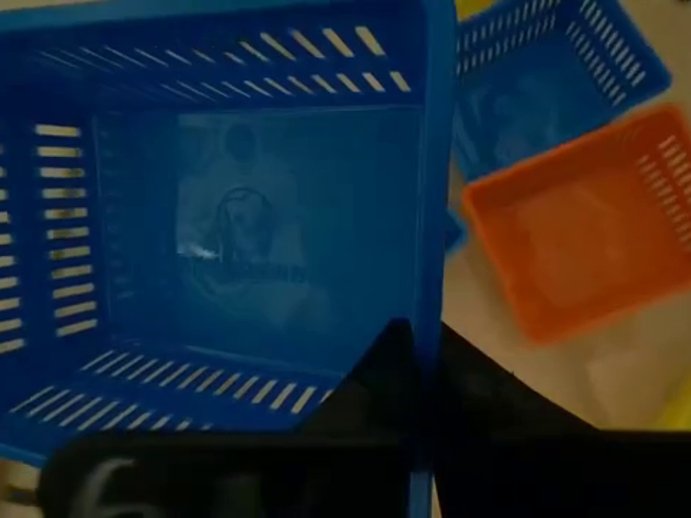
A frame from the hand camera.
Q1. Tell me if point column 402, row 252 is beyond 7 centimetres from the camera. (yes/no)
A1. Yes

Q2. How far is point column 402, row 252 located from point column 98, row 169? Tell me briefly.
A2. It comes to 12.7 centimetres.

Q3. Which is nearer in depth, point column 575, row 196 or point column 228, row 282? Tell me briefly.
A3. Going with point column 228, row 282.

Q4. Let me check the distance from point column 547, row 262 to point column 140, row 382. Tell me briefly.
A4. ~28.0 centimetres

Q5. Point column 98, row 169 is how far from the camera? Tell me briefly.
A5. Maybe 19.1 centimetres.

